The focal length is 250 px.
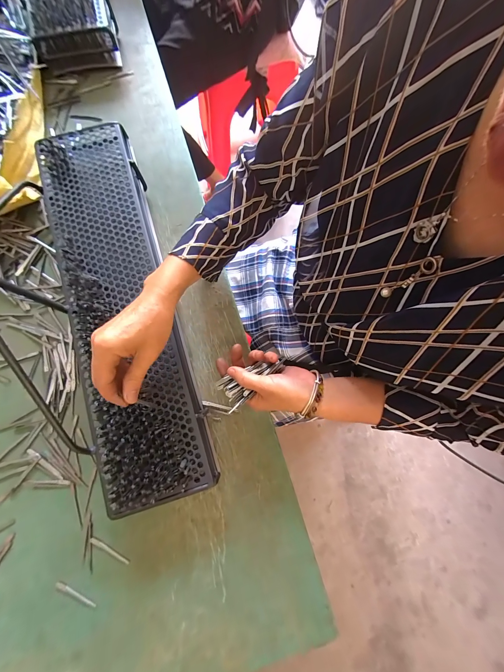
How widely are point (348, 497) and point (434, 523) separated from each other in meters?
0.37

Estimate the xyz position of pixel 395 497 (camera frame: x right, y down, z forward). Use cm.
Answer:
(56.3, 63.5, 98.6)

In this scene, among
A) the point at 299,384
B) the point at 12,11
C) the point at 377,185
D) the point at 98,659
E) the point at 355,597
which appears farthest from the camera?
the point at 355,597

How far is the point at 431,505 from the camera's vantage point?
1.00m

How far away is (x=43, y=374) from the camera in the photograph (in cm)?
41.9

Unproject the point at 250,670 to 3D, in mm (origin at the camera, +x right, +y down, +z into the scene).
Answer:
(-2, 472, 354)

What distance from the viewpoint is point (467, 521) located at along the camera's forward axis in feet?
3.26

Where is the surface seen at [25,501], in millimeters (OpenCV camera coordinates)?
(-348, 254, 385)

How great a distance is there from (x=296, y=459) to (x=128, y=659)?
71.8 cm

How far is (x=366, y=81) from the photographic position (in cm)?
18.7

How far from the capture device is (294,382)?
316 millimetres

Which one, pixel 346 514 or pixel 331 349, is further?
pixel 346 514

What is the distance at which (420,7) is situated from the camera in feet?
0.50

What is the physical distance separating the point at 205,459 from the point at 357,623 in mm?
1111

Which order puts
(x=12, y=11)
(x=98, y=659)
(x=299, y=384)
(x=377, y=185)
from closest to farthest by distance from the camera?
(x=377, y=185) → (x=299, y=384) → (x=98, y=659) → (x=12, y=11)

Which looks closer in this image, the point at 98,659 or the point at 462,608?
the point at 98,659

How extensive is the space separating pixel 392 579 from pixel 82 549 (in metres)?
1.10

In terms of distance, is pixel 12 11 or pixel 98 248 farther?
pixel 12 11

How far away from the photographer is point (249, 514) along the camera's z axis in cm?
38.6

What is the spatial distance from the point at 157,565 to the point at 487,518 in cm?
128.5

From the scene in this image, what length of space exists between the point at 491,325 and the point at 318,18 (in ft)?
7.86

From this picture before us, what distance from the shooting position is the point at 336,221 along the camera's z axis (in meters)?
0.28

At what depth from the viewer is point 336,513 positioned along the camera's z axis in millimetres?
974
